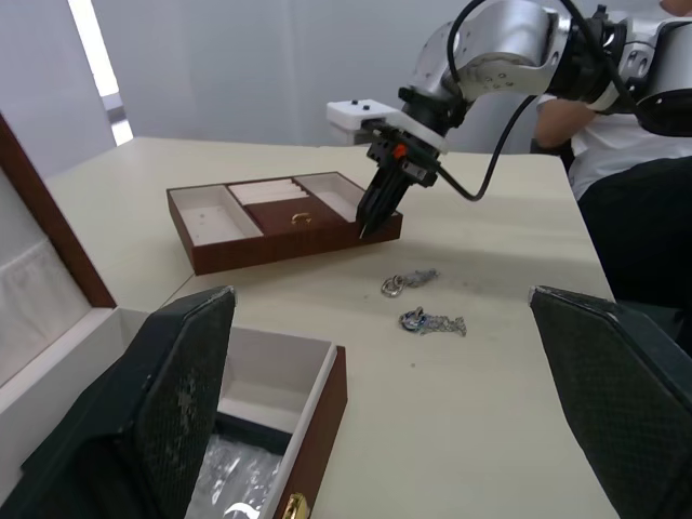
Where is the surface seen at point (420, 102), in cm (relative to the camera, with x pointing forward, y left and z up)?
(36.8, -6.2, 13.4)

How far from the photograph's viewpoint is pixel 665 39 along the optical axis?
295 millimetres

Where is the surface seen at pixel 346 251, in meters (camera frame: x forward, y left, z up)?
(0.460, 0.001, 0.008)

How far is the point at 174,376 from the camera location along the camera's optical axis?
6.5cm

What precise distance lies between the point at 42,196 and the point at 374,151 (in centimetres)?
25.2

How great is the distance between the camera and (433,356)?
32.8 centimetres

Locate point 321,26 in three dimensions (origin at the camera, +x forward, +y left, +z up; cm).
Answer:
(85.2, 5.2, 46.4)

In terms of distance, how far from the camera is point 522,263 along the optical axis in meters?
0.427

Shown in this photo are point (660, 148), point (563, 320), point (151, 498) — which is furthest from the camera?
point (660, 148)

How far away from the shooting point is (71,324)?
0.298m

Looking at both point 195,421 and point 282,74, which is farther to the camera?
point 282,74

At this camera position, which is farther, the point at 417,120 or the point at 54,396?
the point at 417,120

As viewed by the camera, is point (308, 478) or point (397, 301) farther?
point (397, 301)

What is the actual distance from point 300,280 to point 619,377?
0.361 m

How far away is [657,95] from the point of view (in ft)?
0.988

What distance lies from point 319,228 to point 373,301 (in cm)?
8.7

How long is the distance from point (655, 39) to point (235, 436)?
1.276 ft

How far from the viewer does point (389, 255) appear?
0.450 m

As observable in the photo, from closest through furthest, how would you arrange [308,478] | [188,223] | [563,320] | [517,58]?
[563,320]
[308,478]
[517,58]
[188,223]

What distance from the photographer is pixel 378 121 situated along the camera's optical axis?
35.3 centimetres

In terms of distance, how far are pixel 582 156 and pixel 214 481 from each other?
3.422 ft

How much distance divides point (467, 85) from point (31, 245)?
1.123 feet

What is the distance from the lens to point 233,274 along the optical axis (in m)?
0.433
